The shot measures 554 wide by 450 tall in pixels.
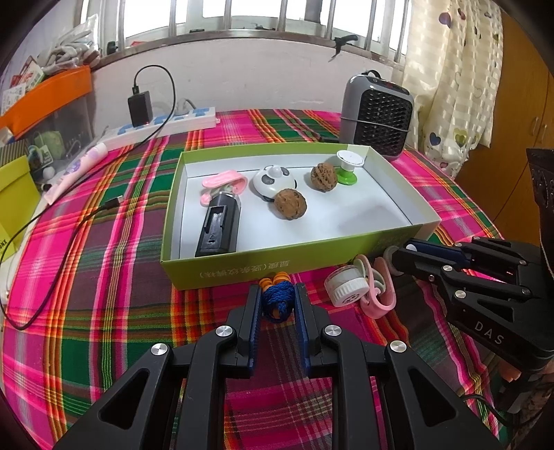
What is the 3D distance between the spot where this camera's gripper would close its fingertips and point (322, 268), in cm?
4.7

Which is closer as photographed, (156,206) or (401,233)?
(401,233)

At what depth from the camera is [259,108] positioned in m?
0.50

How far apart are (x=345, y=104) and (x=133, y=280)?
0.32 m

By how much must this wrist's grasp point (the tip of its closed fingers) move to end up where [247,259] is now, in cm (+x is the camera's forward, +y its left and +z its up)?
(-0.5, 1.7, 2.0)

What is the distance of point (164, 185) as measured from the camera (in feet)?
0.71

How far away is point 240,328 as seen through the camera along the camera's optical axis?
8.1 centimetres

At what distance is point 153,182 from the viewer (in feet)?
0.72

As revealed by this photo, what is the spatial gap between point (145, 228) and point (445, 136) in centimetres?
87.3

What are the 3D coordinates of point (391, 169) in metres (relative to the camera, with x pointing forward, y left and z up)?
(0.222, -0.138, 0.079)

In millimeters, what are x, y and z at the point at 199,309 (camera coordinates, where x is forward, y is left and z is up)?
(129, 51, -50)

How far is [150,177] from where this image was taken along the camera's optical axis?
0.752 feet

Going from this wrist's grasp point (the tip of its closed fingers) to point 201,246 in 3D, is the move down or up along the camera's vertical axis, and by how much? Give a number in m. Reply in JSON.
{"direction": "up", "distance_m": 0.027}

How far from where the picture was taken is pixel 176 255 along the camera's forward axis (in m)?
0.15

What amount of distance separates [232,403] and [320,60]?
0.68m

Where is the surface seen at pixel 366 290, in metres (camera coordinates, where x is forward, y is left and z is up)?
(0.127, -0.058, -0.036)

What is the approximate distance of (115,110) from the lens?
36.4 cm

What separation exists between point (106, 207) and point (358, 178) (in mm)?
306

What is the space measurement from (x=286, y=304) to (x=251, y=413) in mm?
70

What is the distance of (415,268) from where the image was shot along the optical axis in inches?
4.87

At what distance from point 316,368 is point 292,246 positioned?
0.246 feet

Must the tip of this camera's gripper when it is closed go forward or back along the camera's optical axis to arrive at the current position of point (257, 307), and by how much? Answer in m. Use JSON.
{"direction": "back", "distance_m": 0.034}

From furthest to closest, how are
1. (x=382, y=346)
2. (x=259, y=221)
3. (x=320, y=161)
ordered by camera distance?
(x=320, y=161)
(x=259, y=221)
(x=382, y=346)

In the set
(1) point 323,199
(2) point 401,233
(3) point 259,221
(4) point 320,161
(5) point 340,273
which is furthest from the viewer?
(4) point 320,161

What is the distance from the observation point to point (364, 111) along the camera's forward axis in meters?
0.24

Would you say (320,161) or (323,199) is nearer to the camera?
(323,199)

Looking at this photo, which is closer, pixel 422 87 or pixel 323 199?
pixel 323 199
